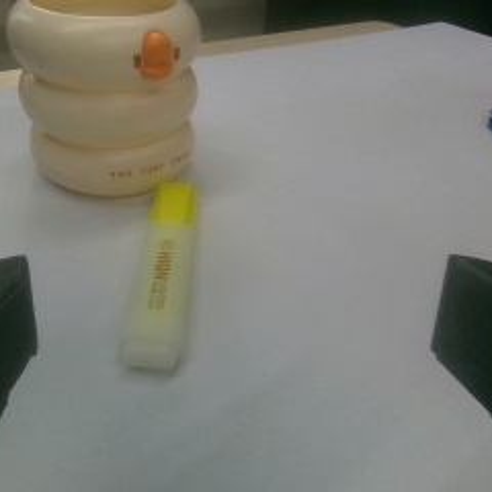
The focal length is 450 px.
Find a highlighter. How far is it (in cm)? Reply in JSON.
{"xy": [154, 322], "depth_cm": 18.4}
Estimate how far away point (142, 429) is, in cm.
16.5
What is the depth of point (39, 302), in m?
0.207
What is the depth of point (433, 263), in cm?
23.8
